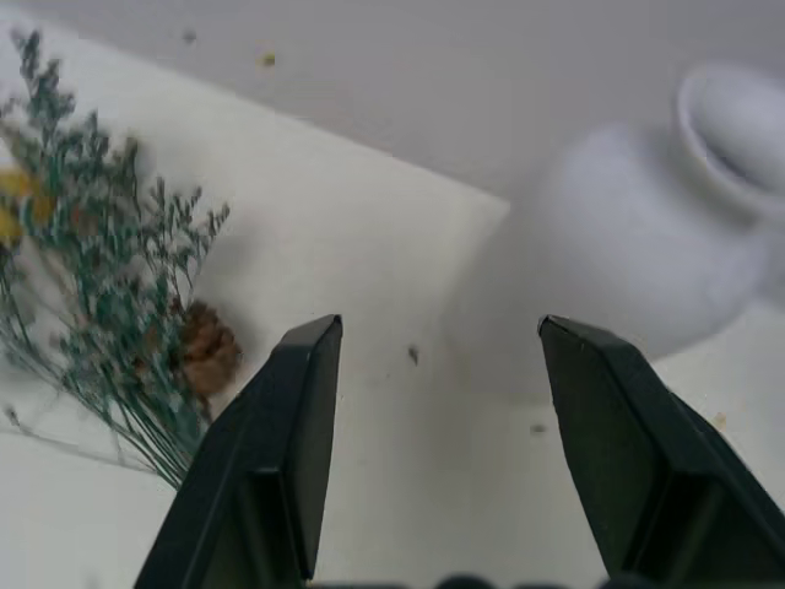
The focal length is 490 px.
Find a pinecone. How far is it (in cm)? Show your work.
Location: (211, 361)
Endpoints: (187, 310), (223, 387)
Size in the image = sqrt((223 - 187)^2 + (387 - 310)^2) = 85 px
Physical size ≈ 3.5 cm
Distance = focal length * physical size / size in the image = 490 * 3.5 / 85 = 20.2 cm
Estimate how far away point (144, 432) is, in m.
0.192
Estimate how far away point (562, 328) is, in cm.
9.8
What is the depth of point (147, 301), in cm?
19.8
